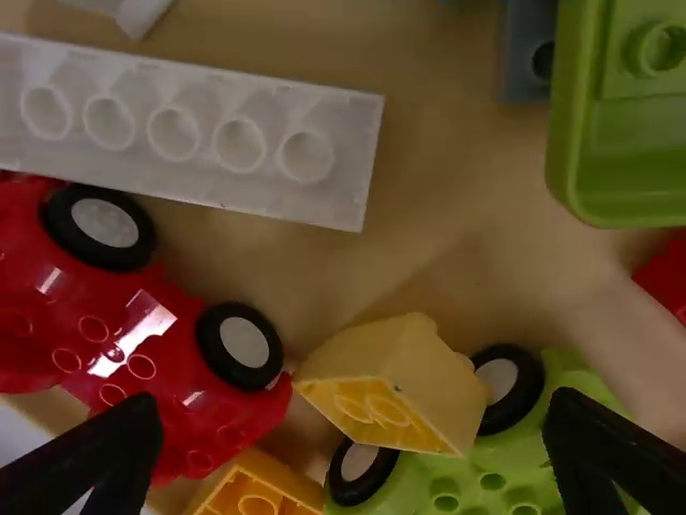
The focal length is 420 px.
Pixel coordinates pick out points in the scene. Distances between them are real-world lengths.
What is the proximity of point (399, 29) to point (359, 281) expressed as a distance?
6.6cm

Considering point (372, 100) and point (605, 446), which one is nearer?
point (605, 446)

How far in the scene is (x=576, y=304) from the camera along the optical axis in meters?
0.117

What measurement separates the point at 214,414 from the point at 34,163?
0.082 m

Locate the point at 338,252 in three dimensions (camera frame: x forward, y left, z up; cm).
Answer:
(12.1, 0.4, 0.3)

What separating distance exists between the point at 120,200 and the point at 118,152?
0.052 ft

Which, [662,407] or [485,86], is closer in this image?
[485,86]

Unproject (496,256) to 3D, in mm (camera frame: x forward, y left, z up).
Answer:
(116, -40, 1)

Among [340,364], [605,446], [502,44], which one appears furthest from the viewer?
[340,364]

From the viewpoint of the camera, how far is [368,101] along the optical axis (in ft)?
0.311

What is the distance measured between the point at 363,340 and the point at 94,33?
0.106 m

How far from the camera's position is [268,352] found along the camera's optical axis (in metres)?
0.123

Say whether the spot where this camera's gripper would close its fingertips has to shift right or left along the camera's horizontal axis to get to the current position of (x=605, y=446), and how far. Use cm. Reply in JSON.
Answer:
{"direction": "right", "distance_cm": 4.3}

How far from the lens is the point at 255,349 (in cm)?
12.0

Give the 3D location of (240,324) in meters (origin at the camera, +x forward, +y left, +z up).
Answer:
(0.122, 0.033, -0.018)

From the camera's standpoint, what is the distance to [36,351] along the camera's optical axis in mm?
117

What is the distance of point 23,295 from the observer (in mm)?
108

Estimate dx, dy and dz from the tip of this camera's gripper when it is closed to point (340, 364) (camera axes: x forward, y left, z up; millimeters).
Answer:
(18, 4, 7)

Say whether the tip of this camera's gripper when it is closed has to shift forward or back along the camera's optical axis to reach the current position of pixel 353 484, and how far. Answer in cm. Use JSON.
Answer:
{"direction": "forward", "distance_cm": 2.4}

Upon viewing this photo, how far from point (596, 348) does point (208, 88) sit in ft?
0.415

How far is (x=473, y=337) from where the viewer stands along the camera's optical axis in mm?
126

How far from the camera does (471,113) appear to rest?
10.2 cm

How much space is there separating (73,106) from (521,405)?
0.442ft

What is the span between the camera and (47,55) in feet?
0.329

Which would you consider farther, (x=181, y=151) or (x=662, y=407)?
(x=662, y=407)

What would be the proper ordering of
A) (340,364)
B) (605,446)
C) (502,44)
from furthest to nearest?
1. (340,364)
2. (502,44)
3. (605,446)

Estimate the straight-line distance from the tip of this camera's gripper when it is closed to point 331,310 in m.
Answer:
0.039
